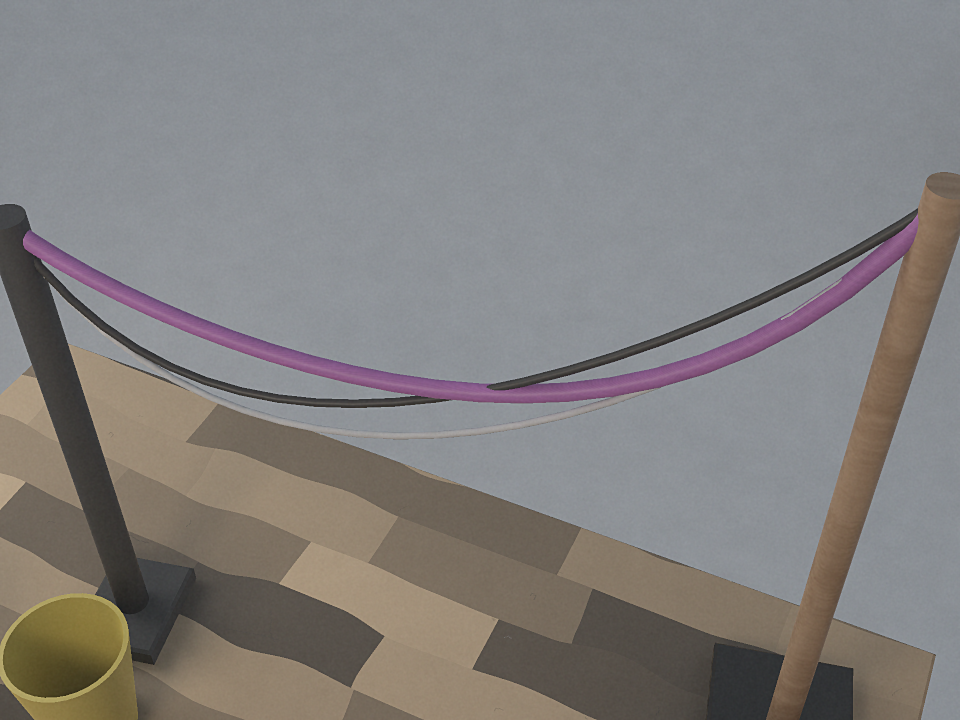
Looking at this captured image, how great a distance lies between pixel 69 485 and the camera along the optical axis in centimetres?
90.8

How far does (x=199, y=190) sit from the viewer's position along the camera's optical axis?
2.470m

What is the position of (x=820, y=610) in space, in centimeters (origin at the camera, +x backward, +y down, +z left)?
(-64.6, 13.2, -18.0)

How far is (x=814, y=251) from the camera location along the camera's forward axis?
231.8 cm

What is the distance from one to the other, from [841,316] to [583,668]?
1.530m

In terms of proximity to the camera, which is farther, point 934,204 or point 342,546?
point 342,546

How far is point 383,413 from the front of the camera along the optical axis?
2013 mm

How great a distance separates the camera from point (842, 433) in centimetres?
197.5

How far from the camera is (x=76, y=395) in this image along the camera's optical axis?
0.675 metres

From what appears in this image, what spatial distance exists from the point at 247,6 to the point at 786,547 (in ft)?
6.472

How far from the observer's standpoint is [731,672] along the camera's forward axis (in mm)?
773

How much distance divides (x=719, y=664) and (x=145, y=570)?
387 mm

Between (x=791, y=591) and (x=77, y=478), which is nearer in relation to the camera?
(x=77, y=478)

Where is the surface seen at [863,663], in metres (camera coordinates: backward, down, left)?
(-0.794, 0.197, -0.249)

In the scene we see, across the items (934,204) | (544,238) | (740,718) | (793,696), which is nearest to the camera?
(934,204)

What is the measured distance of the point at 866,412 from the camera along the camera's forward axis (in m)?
0.549

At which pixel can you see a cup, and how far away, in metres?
(71,660), 0.760 metres

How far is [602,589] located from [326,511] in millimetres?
207
